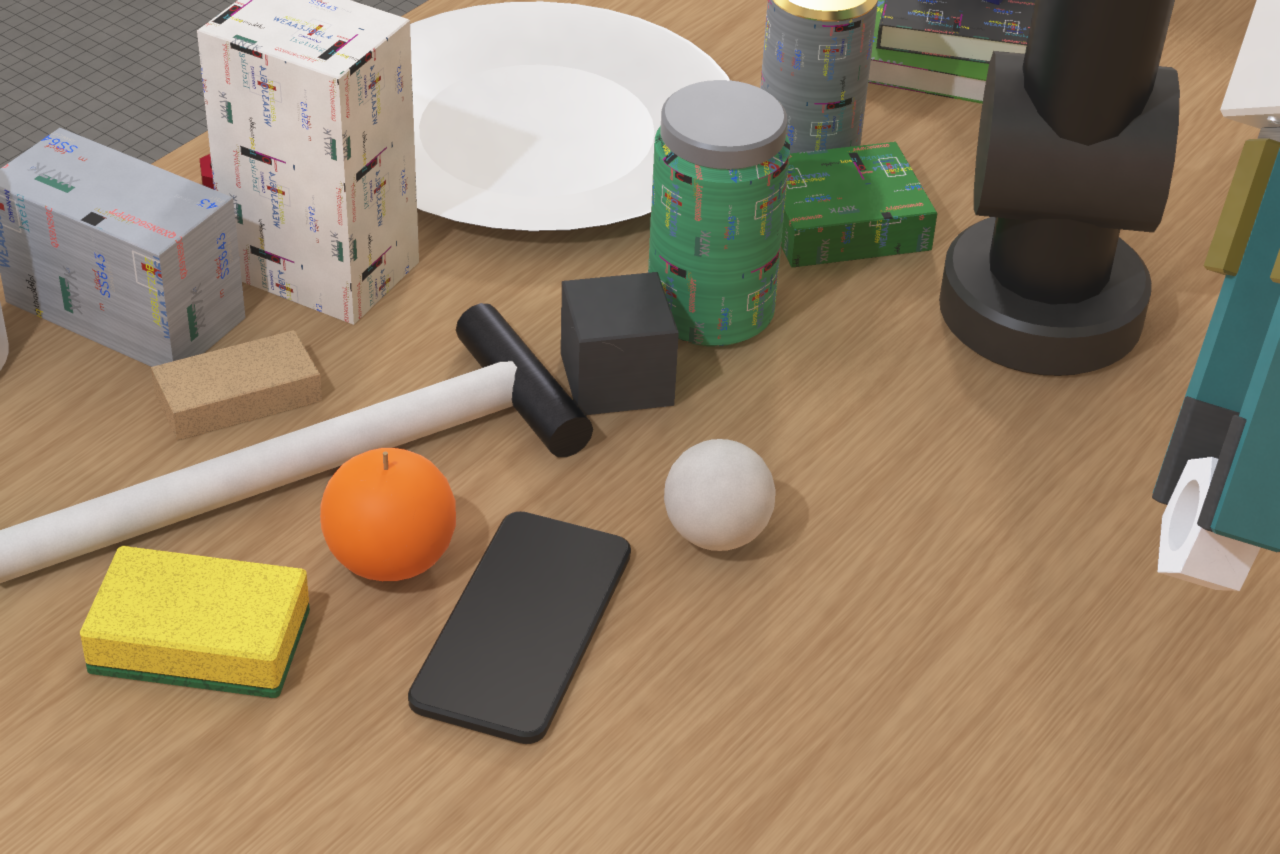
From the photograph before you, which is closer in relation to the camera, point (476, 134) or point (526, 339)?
point (526, 339)

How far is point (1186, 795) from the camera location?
104.7 centimetres

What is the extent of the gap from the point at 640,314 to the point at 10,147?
2008 mm

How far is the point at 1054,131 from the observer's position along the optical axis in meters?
1.191

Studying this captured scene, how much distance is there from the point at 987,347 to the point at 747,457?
0.209m

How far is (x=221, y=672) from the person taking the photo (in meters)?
1.064

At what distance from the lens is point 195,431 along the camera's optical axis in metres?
1.207

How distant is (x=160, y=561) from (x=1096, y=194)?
524 millimetres

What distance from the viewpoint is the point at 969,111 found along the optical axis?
4.836 feet

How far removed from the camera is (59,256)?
1236 mm

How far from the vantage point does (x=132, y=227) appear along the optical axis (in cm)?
120.5

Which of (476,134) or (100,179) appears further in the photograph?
(476,134)

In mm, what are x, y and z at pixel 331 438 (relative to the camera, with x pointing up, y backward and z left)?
(-6, -1177, 161)

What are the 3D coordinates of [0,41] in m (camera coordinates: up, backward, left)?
(0.549, -3.207, 0.910)

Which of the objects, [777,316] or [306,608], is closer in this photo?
[306,608]

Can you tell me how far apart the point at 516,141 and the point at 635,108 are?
86 millimetres

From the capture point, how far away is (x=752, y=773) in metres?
1.048
